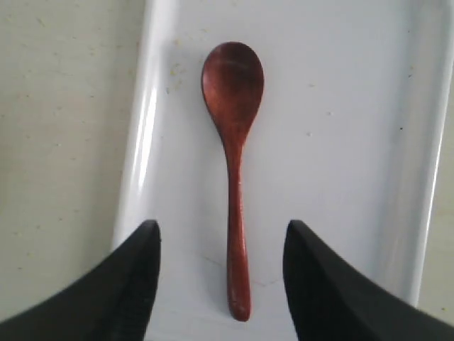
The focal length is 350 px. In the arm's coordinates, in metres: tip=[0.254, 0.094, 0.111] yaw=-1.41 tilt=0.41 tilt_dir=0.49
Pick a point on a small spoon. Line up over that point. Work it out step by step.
Small spoon: at (235, 177)
Spot straight below the gripper: (246, 206)
Error right in the picture ≈ -0.007 m
Error up in the picture ≈ 0.019 m
Picture right, in the arm's axes = (cos(yaw), sin(yaw)) = (cos(-1.41), sin(-1.41)) = (0.160, -0.987)
Picture up, in the arm's axes = (-sin(yaw), cos(yaw)) = (0.987, 0.160)
Move = error right × picture right + error up × picture up = -0.007 × (0.160, -0.987) + 0.019 × (0.987, 0.160) = (0.018, 0.010) m
Target = tip + move = (0.254, 0.094) + (0.018, 0.010) = (0.272, 0.104) m
Distance to move = √(0.018² + 0.010²) = 0.021 m
Lined up before the move (within 0.02 m)? 0.021 ≥ 0.02, so no
